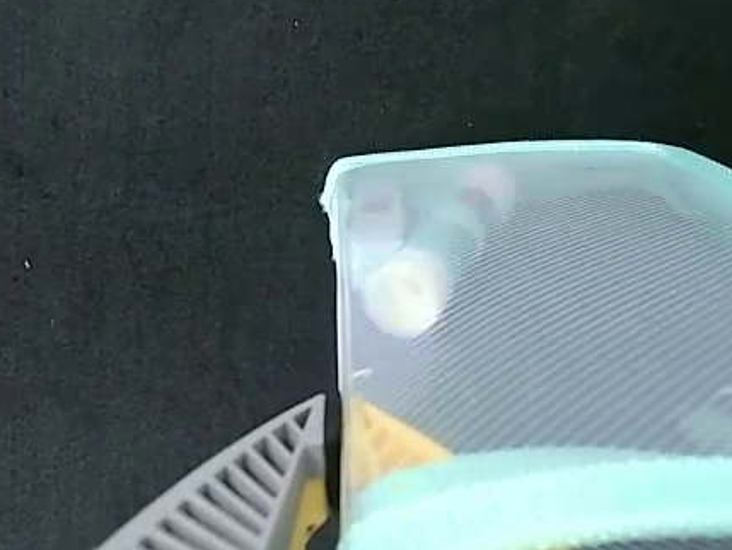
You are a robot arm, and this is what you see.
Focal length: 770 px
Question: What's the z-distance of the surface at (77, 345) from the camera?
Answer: The distance between the camera and the surface at (77, 345) comes out to 27.7 cm.

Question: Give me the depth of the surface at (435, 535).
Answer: The surface at (435, 535) is at a depth of 9.0 cm.

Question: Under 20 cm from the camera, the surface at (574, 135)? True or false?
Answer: false

